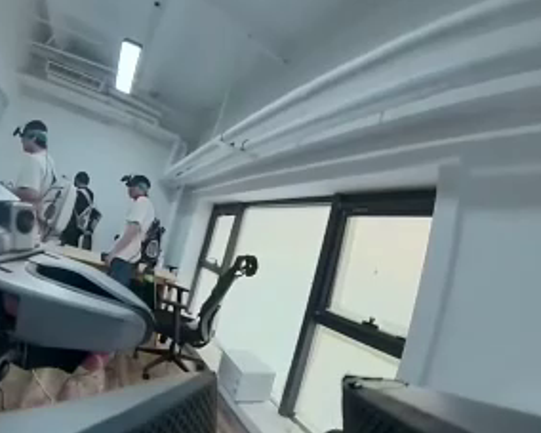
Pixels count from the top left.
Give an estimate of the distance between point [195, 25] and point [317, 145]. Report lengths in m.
2.001 m

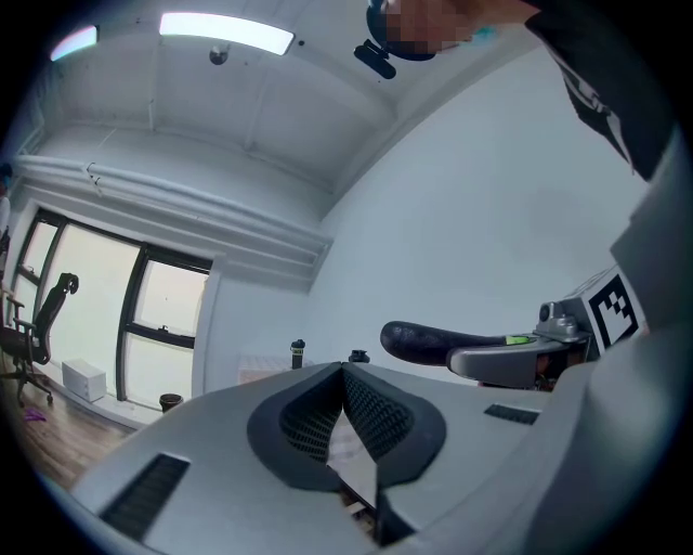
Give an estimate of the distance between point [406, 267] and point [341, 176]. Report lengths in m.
1.928 m

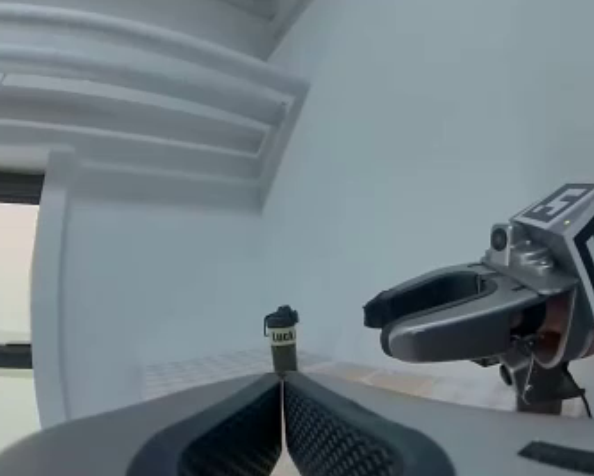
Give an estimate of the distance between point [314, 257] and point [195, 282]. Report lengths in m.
0.572 m

